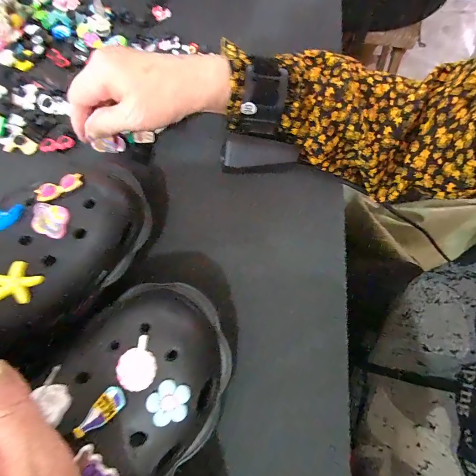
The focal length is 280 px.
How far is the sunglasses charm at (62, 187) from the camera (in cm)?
19.6
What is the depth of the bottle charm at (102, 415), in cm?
15.4
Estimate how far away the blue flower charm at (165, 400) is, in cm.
16.2
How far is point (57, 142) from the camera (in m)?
0.30
